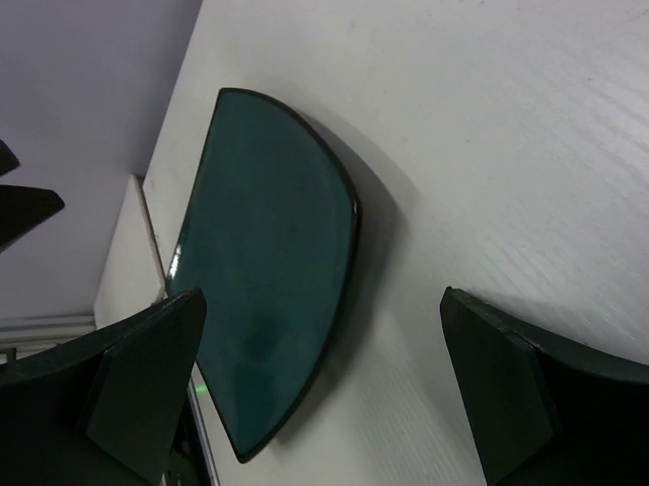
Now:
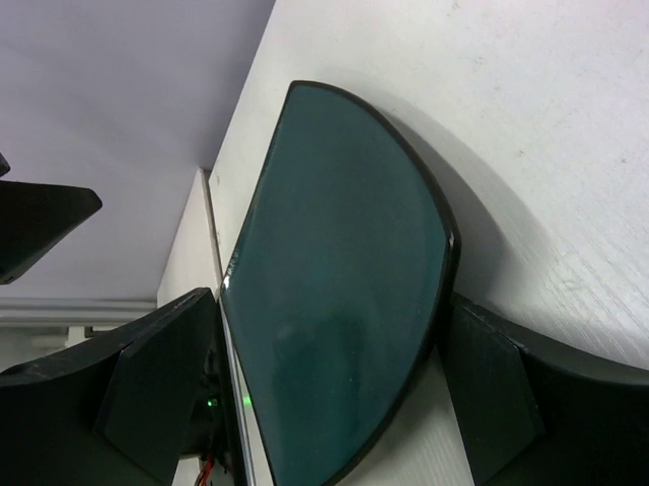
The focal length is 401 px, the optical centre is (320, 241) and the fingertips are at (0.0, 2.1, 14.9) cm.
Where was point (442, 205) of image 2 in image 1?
[350, 186]
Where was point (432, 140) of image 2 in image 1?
[340, 133]
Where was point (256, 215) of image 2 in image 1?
[194, 212]
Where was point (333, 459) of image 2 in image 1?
[277, 410]
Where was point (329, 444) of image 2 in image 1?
[273, 398]
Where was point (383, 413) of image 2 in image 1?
[311, 369]
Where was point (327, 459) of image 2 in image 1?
[272, 411]
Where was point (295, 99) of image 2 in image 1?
[225, 106]
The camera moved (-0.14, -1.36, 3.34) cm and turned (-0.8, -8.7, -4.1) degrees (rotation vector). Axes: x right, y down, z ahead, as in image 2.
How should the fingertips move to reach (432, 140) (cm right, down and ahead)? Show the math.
In image 1: (340, 133)
Lens distortion: small
Without the rotation = (340, 133) rotated by (0.8, 8.7, 4.1) degrees = (410, 129)
Disparity in x = 410 - 432 = -22 px
Pixels from centre = 410 - 320 = 90 px
Depth = (focal length * move right - pixels from centre * move ahead) / disparity = (401 * (-0.14) - 90 * 3.34) / (-22) = (-56.14 - 300.6) / (-22) = -356.74 / (-22) = 16.2 cm
Right of the camera = (x - centre x) * depth / focal length = (432 - 320) * 16.2 / 401 = 4.5 cm
Down from the camera = (y - centre y) * depth / focal length = (140 - 241) * 16.2 / 401 = -4.1 cm
From the fingertips = (right, down, depth) - fingertips = (4.5, -4.1, 16.2) - (0.0, 2.1, 14.9) = (4.5, -6.2, 1.3) cm
Between the fingers? no
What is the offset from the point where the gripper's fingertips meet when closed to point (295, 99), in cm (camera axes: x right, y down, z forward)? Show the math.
In image 1: (225, 106)
Lens distortion: small
Without the rotation = (225, 106) rotated by (0.8, 8.7, 4.1) degrees = (297, 99)
Disparity in x = 297 - 295 = 2 px, too small to triangulate
Depth ~ 23.6 cm
Right of the camera = (x - centre x) * depth / focal length = (295 - 320) * 23.6 / 401 = -1.5 cm
Down from the camera = (y - centre y) * depth / focal length = (99 - 241) * 23.6 / 401 = -8.4 cm
From the fingertips = (right, down, depth) - fingertips = (-1.5, -8.4, 23.6) - (0.0, 2.1, 14.9) = (-1.5, -10.5, 8.7) cm
Between the fingers? no
